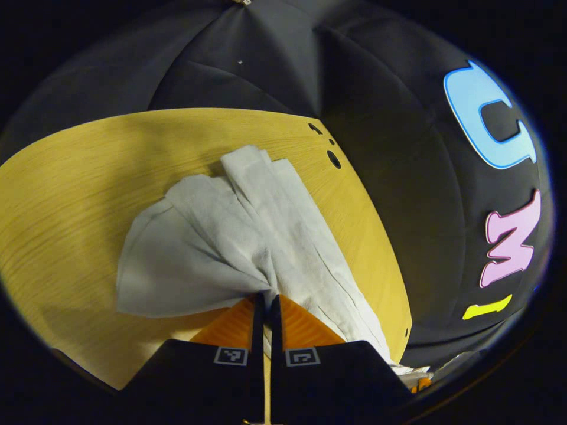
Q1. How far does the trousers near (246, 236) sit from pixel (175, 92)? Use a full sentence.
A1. The trousers near (246, 236) lies at a distance from pixel (175, 92) of about 0.497 metres.

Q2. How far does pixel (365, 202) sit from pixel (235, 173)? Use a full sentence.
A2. Pixel (365, 202) lies at a distance from pixel (235, 173) of about 0.425 metres.

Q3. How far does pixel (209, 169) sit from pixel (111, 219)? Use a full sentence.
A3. Pixel (209, 169) lies at a distance from pixel (111, 219) of about 0.096 metres.

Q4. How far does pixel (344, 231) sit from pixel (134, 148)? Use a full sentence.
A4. Pixel (344, 231) lies at a distance from pixel (134, 148) of about 0.314 metres.

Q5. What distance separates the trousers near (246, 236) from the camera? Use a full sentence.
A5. The distance between the lens and the trousers near (246, 236) is 0.148 metres.

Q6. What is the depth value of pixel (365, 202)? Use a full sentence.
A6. From where the picture was taken, pixel (365, 202) is about 0.493 metres away.

